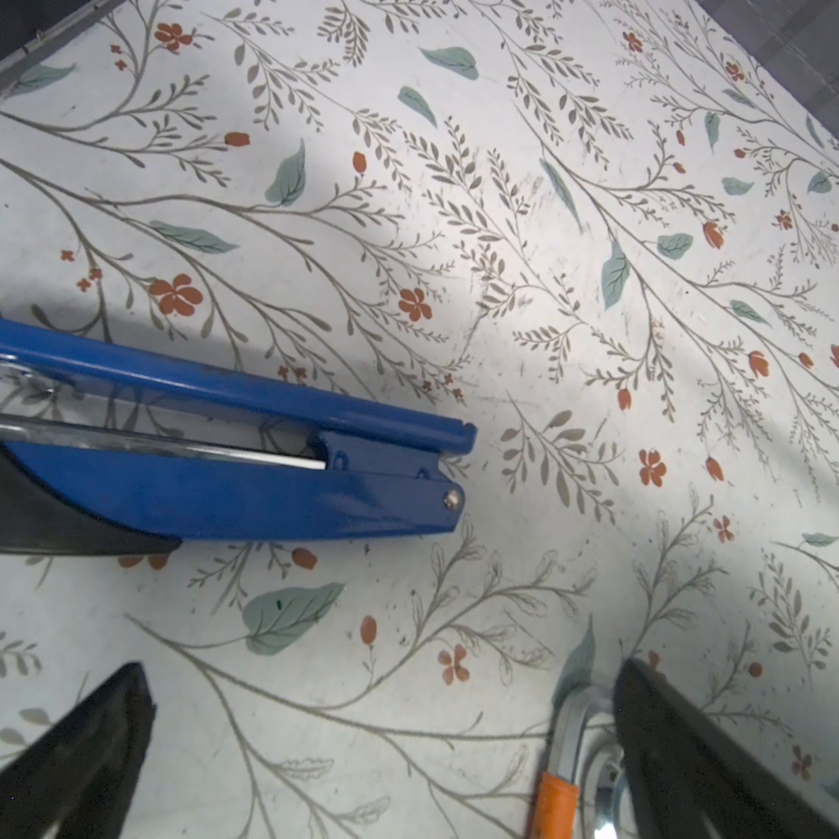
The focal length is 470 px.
Prompt: how far the blue stapler at (217, 493) from gripper fingers
Response: 6 centimeters

